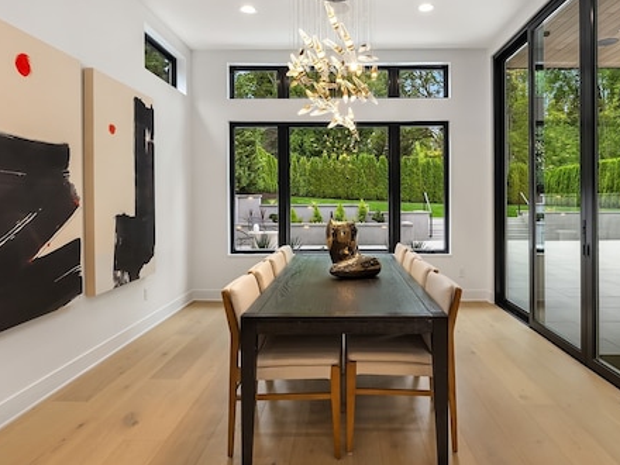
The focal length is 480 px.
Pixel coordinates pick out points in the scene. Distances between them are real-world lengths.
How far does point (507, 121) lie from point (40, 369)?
16.6 feet

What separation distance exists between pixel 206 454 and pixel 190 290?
3841 millimetres

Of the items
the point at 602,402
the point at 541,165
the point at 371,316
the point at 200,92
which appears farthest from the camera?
the point at 200,92

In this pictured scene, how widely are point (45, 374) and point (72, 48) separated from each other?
2.20 metres

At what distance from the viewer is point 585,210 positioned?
3606 mm

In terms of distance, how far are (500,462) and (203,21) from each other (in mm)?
4702

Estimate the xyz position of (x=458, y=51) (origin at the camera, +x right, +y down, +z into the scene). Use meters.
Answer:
(1.84, -2.25, 5.89)

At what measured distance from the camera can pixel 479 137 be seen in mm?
5917

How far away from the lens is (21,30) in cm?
284

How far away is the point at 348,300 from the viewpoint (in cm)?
253

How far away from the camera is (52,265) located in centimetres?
309

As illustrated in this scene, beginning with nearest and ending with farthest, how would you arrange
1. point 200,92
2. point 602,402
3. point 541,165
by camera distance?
point 602,402, point 541,165, point 200,92

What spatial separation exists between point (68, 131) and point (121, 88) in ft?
2.83

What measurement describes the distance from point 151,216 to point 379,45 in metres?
3.31

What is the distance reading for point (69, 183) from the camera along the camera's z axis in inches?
129

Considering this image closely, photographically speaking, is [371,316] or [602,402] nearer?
[371,316]

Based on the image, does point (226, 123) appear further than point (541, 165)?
Yes

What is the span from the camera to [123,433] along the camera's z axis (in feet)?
8.80

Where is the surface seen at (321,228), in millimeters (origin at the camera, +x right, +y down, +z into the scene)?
(160, -51, 6332)

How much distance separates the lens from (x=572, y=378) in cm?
341

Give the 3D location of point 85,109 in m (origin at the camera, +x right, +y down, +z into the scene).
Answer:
(-1.60, -0.88, 3.48)

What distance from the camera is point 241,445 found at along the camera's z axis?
233 cm
